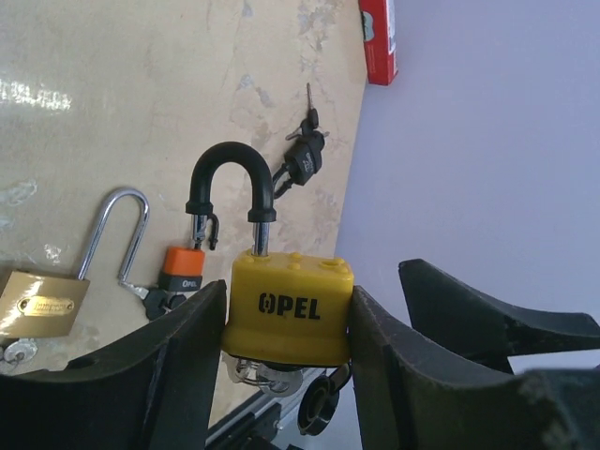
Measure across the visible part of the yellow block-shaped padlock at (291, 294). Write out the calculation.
Actual span ≈ 3.9 cm
Edge pixels: (284, 363), (296, 253)
Span in pixels = √((296 - 284)² + (363 - 253)²) = 111 px
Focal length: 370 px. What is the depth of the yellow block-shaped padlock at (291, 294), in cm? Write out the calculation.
Depth = focal length × actual span / span in pixels = 370 × 3.9 / 111 = 13.0 cm
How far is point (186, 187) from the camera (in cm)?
36.4
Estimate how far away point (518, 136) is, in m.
0.603
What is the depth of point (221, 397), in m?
0.507
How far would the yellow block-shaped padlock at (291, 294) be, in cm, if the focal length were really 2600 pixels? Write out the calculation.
Depth = focal length × actual span / span in pixels = 2600 × 3.9 / 111 = 91.4 cm
